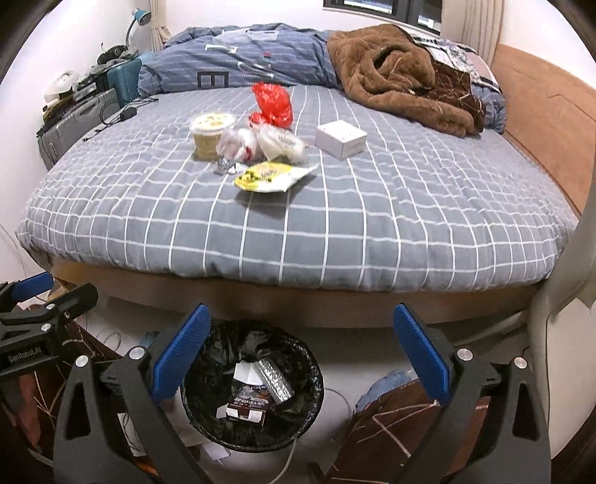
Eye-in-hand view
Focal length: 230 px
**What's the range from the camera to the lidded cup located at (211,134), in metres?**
0.326 m

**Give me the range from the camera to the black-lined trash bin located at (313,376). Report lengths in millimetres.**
385 mm

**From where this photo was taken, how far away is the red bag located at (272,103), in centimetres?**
38.0 cm

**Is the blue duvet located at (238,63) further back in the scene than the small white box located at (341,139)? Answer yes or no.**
yes

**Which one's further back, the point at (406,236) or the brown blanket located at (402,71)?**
the brown blanket located at (402,71)

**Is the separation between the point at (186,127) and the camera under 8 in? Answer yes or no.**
no

